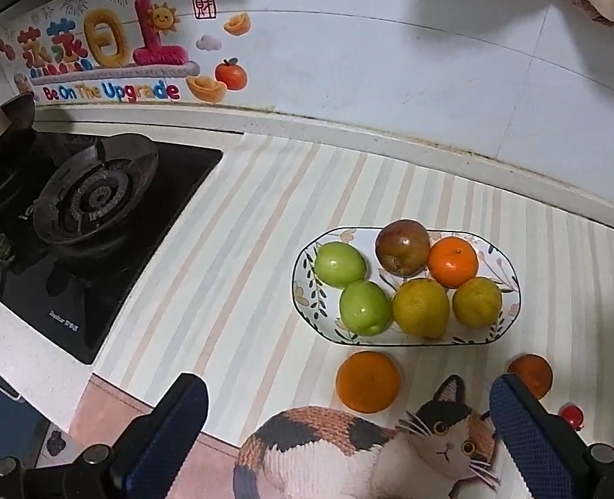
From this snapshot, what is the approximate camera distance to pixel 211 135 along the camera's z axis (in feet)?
2.100

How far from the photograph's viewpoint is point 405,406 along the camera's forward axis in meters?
0.355

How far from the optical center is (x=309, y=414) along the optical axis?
0.359 metres

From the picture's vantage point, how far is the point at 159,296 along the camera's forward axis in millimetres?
454

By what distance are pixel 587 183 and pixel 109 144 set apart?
82.6 centimetres

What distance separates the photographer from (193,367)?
1.301 feet

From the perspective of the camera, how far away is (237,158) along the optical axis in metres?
0.598

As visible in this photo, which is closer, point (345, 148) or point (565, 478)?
point (565, 478)

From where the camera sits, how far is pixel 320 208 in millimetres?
521

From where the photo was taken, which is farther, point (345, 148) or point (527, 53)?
point (345, 148)

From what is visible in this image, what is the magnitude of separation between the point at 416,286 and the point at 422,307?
0.95 inches

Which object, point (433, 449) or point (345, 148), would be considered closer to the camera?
point (433, 449)

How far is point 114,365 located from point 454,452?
0.409 meters

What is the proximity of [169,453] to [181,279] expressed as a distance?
406 mm

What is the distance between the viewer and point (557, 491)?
0.055 meters

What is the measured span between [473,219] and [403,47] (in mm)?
264

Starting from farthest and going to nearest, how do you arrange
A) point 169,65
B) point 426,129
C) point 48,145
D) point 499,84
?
point 48,145
point 169,65
point 426,129
point 499,84

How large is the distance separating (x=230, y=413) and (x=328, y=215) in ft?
0.959

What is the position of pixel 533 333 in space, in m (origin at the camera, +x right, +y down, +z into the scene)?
(0.280, 0.102, 0.387)

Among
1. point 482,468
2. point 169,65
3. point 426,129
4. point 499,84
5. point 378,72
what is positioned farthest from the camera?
point 169,65

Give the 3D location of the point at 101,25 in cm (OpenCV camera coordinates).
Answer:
(-40.4, -42.8, 52.6)

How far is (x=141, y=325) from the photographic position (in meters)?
0.430

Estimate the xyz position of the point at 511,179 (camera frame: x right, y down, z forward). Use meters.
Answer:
(0.317, -0.116, 0.509)
